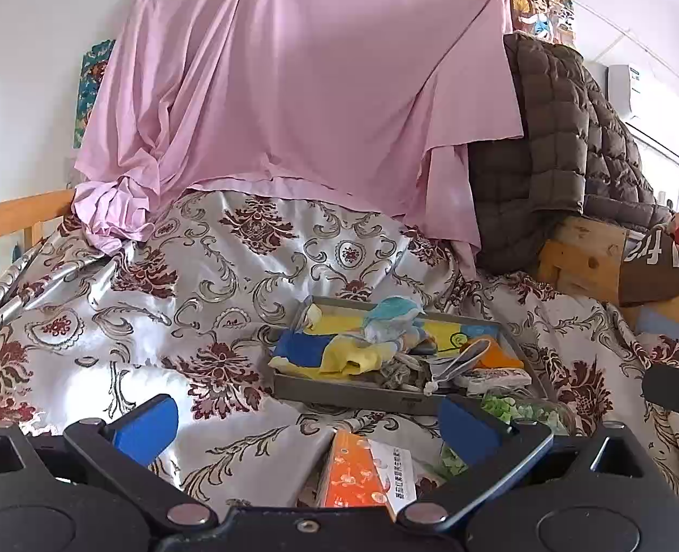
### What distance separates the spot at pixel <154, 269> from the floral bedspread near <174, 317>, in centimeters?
12.3 centimeters.

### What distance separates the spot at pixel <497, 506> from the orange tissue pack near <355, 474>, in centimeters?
27.4 centimeters.

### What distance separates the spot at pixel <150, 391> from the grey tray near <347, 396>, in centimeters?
23.0 centimeters.

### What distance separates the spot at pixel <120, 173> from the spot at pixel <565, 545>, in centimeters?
121.6 centimeters.

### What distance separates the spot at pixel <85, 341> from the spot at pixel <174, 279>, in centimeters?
29.3 centimeters.

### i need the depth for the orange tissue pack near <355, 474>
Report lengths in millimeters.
303 millimeters.

